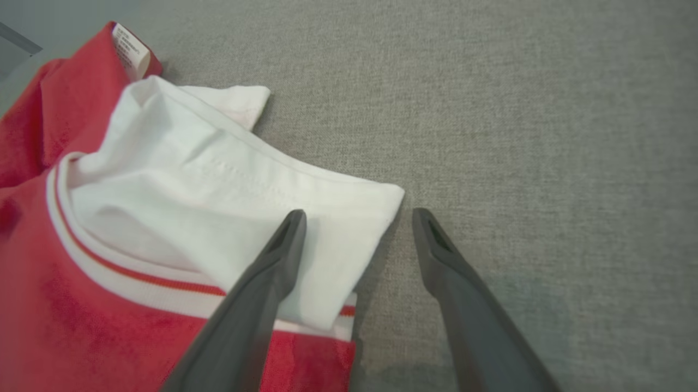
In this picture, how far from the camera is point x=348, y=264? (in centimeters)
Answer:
9.8 centimeters
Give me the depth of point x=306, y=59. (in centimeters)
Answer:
14.3 centimeters
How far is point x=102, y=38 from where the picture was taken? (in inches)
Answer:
5.8 inches
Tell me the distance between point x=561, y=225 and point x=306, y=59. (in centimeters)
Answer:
13.6 centimeters
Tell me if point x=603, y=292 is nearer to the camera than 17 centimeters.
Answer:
yes
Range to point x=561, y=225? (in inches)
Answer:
3.5 inches
